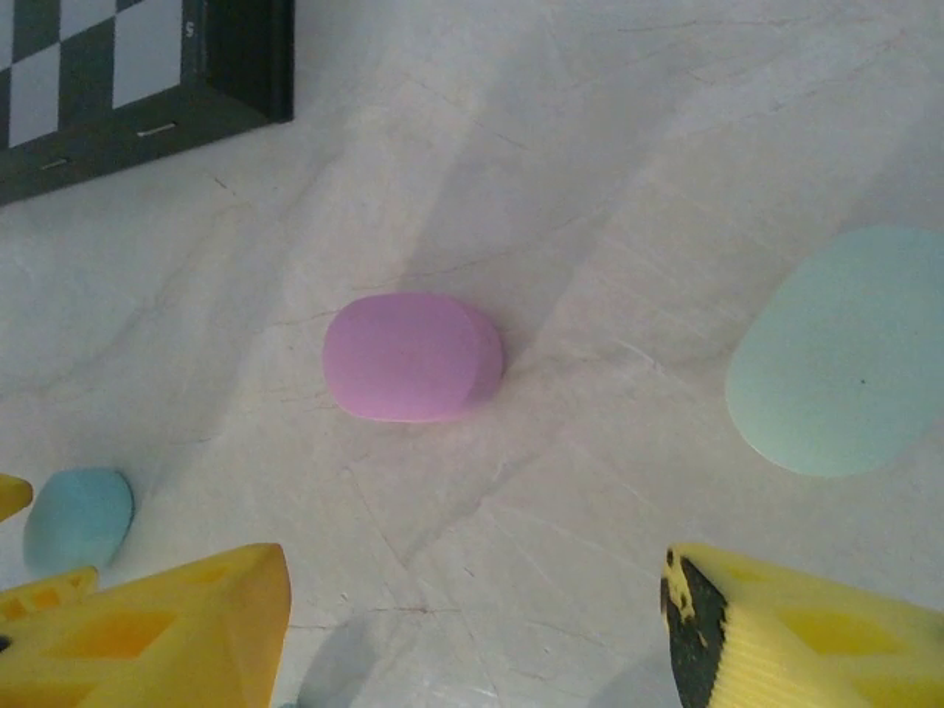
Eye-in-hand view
answer left or right: which way must the chessboard seen at <133, 81> move to be horizontally centred in the image?

right

To bring the chessboard seen at <133, 81> to the purple case seen at <415, 356>, is the motion to the right or to the left in the image?

right

Should the gripper go down or up in the frame to widen its gap from the chessboard seen at <133, 81>?

down

